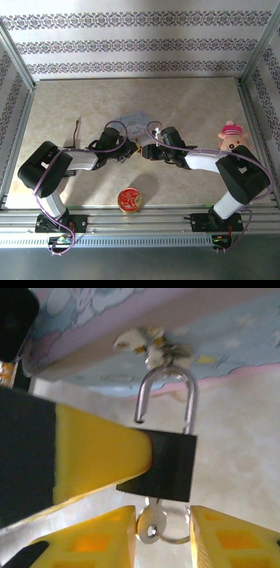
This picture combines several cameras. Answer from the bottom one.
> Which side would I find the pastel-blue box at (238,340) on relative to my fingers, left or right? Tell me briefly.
Right, that's it.
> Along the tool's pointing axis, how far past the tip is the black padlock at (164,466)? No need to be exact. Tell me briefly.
Close to 13 millimeters.
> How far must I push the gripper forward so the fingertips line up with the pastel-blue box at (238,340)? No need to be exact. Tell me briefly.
Around 32 millimeters forward.
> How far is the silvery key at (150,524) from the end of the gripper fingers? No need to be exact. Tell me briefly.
10 millimeters.
